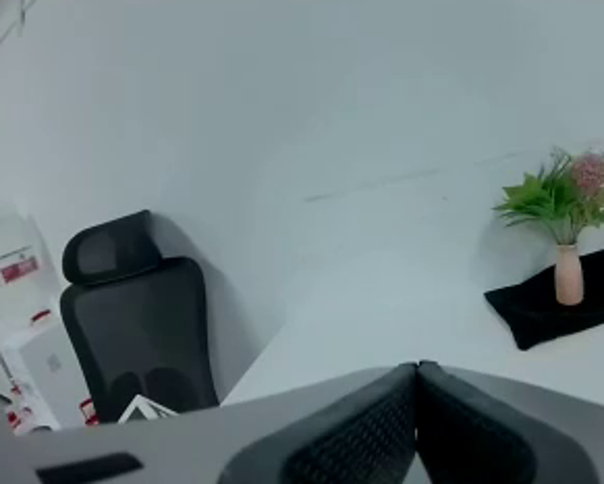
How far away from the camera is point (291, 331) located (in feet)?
2.60

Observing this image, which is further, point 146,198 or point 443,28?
point 146,198

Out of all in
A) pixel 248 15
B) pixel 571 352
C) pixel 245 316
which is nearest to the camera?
pixel 571 352

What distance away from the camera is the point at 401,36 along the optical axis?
1.797 feet

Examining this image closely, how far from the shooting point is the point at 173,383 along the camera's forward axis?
84.7cm

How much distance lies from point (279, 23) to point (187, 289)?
672mm

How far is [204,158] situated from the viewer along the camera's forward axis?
810mm

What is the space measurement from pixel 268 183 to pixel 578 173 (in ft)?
2.15

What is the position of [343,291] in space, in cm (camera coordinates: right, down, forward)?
(9.6, 12.1, 76.4)

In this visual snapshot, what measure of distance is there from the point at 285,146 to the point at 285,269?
0.965 ft

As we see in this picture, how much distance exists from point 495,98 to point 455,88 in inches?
3.42

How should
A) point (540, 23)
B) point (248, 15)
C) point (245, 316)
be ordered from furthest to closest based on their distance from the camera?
point (245, 316) > point (248, 15) > point (540, 23)

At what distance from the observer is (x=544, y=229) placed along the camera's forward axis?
1.758 feet

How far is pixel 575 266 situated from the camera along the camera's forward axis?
17.15 inches

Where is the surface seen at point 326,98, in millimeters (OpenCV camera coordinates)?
(40, -309, 649)

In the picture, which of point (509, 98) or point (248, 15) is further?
point (248, 15)

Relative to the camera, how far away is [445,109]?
0.56m

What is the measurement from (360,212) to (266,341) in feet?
1.50

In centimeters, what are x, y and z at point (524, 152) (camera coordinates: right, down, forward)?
(44.5, -18.3, 51.1)

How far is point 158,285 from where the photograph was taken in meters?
0.86

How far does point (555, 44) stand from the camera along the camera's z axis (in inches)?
16.40

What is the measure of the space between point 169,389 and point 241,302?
310mm

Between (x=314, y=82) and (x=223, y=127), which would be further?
(x=223, y=127)
